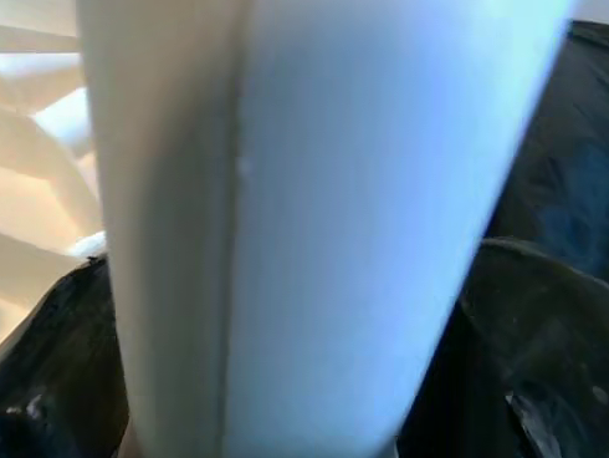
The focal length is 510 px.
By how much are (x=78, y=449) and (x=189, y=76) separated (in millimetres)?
45

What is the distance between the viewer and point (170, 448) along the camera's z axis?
6.0 cm

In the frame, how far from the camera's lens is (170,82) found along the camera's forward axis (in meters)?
0.050

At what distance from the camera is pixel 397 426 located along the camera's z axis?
0.201 feet

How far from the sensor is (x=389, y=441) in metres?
0.061

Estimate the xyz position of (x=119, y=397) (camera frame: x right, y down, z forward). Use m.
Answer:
(-0.023, 0.021, 0.063)

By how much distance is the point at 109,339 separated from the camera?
2.42 inches

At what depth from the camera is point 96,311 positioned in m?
0.063

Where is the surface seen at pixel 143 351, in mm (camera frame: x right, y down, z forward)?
(-19, 14, 58)

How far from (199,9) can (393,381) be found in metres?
0.044

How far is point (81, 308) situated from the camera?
0.063m

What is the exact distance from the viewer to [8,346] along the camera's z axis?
0.199 ft

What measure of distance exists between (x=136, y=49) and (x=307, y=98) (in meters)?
0.018

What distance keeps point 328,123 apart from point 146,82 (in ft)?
0.063

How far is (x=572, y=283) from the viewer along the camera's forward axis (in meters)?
0.064

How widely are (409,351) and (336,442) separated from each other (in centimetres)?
1.3

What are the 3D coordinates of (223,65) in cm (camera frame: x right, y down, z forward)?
(-0.8, -1.7, 5.0)
